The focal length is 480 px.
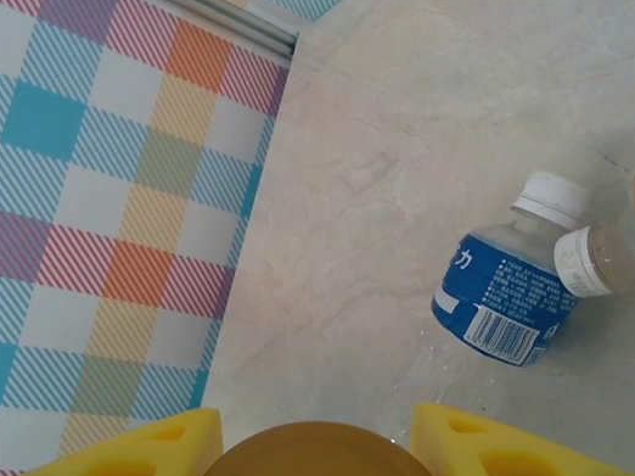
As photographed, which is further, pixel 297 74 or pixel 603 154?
pixel 297 74

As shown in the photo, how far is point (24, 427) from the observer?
2.116ft

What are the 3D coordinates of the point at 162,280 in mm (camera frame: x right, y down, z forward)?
(-239, 66, 728)

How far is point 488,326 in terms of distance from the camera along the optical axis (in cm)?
22.0

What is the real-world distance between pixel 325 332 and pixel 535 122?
0.250 metres

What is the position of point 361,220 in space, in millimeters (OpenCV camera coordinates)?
(40, -15, 440)

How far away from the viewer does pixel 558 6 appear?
1.014ft

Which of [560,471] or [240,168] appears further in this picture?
[240,168]

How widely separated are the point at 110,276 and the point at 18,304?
122mm

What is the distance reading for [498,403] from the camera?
10.58 inches

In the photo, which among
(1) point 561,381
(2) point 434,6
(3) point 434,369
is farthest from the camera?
(2) point 434,6

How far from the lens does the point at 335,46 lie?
23.49 inches

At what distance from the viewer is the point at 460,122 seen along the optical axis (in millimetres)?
360

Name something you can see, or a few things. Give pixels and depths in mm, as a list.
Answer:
- blue-label bottle [505, 301]: 217 mm

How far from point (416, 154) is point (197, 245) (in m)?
0.455

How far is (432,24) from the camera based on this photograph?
42.6 cm

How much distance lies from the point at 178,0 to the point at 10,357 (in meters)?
0.560

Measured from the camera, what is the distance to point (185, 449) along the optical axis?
7.2 centimetres
